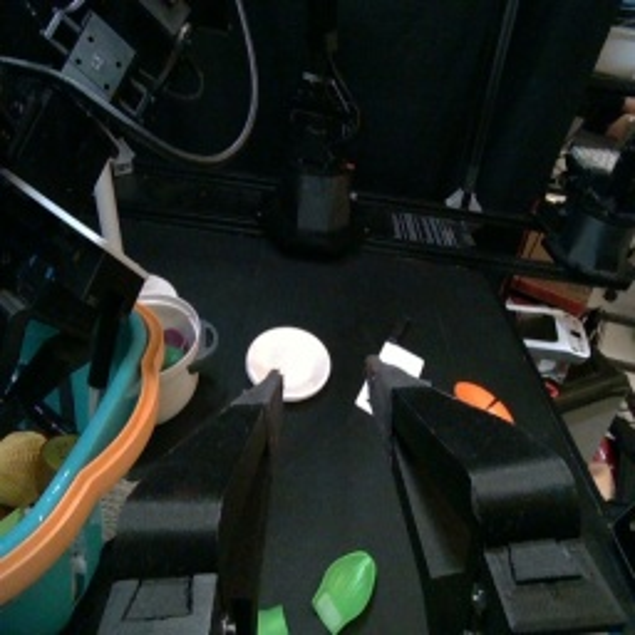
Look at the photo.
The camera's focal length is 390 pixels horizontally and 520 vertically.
**I want to know how far point x=157, y=549 is from the camera. Report lengths in centimetres. No need to be exact.**
Roughly 6 centimeters from the viewpoint.

**What is the direct line distance between point x=13, y=164 and point x=157, y=440? Report lengths in centimetres. No need to be exact.**
approx 26 centimeters

**does point x=13, y=164 exceed 50 centimeters in distance from the camera
Reply YES or NO.**
NO

**How much is the distance from point x=194, y=417 to point x=21, y=159? Report lengths in centimetres. No need to be exact.**
About 27 centimeters, straight-line.

**distance point x=8, y=167 and point x=417, y=212
Report lengths in centimetres. No need to be exact.**
I get 75 centimeters.

